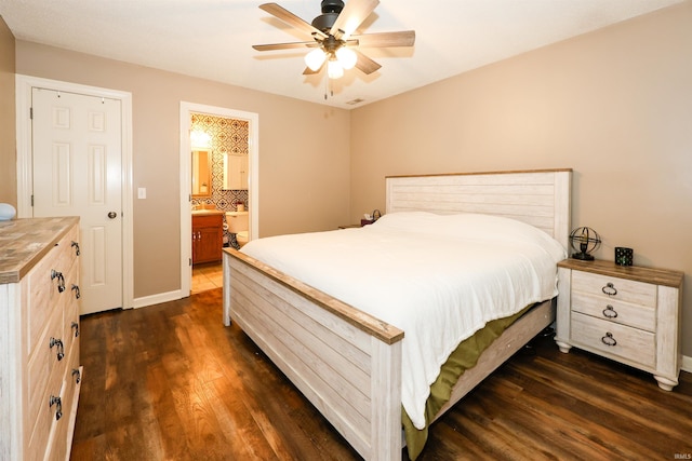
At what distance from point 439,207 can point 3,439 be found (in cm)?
347

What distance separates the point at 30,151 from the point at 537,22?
170 inches

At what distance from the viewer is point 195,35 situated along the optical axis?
2676 mm

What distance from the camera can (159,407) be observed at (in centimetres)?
184

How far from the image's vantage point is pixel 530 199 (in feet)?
9.43

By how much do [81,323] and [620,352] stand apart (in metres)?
4.38

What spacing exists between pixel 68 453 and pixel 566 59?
13.6 feet

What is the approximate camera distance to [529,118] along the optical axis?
9.81 feet

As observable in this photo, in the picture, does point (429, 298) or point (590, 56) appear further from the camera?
point (590, 56)

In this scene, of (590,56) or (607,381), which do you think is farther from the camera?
(590,56)

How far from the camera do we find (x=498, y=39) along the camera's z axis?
274 centimetres

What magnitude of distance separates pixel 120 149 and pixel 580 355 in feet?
14.6

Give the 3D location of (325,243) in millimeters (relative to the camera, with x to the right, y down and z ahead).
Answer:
(-160, 104, 2605)

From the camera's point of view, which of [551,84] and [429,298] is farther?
[551,84]

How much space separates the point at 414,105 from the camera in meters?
4.02

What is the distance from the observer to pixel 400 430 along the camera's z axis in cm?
128

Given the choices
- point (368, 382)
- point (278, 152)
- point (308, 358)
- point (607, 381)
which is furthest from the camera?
point (278, 152)

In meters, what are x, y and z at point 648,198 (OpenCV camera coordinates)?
(2.19, -0.23, 2.36)

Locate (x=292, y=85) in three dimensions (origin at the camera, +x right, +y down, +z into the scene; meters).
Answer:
(-0.64, -1.74, 3.91)

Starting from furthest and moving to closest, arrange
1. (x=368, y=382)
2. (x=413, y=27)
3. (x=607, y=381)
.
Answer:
(x=413, y=27), (x=607, y=381), (x=368, y=382)

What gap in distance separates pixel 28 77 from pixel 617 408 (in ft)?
16.2

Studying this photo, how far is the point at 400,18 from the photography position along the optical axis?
7.93 feet

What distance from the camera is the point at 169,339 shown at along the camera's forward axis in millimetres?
2678
